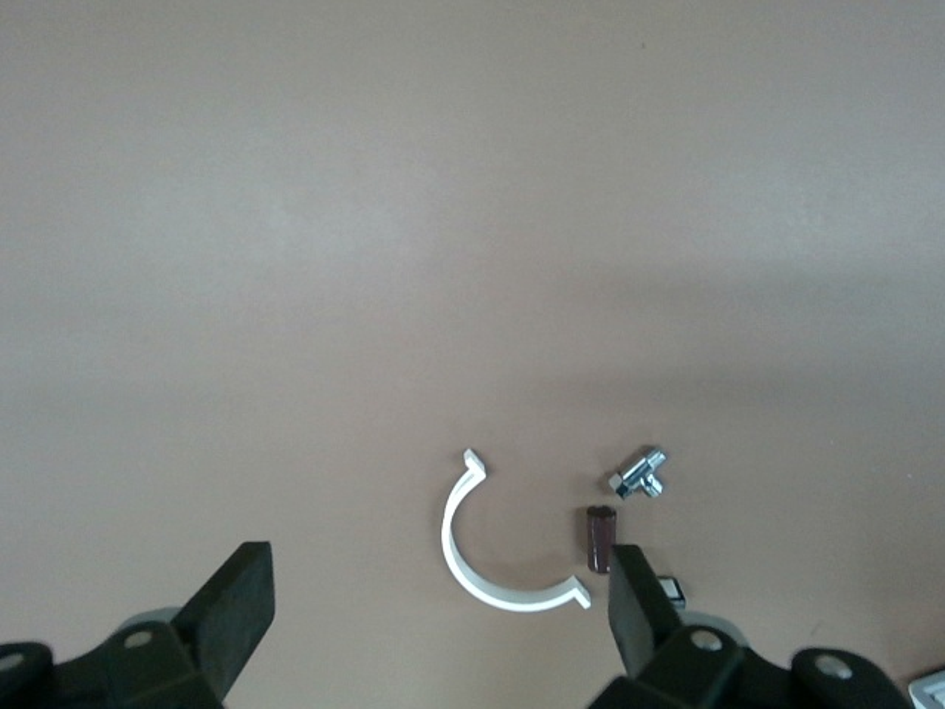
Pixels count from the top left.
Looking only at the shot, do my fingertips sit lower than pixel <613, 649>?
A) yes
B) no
B

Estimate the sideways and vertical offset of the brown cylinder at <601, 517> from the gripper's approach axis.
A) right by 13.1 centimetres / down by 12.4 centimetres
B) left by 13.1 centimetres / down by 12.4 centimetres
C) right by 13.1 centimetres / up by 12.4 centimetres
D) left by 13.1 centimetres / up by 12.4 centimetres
A

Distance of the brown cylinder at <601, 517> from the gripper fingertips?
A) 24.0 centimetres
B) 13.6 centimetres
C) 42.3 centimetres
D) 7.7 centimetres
C

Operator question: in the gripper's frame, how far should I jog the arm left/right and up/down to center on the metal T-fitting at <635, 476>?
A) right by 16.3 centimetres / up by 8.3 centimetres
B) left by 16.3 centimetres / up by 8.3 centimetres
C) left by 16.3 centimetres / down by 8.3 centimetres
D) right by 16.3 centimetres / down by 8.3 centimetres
D

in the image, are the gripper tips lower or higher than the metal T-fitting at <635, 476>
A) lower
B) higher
A

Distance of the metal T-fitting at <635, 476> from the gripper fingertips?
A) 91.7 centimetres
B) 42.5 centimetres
B

